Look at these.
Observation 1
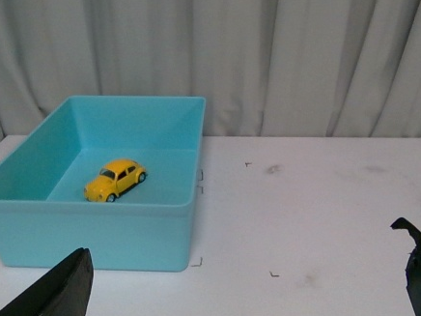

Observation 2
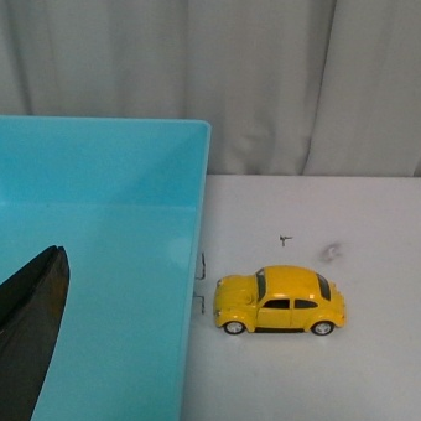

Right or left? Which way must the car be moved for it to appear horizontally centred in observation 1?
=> Right
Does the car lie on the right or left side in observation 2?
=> Right
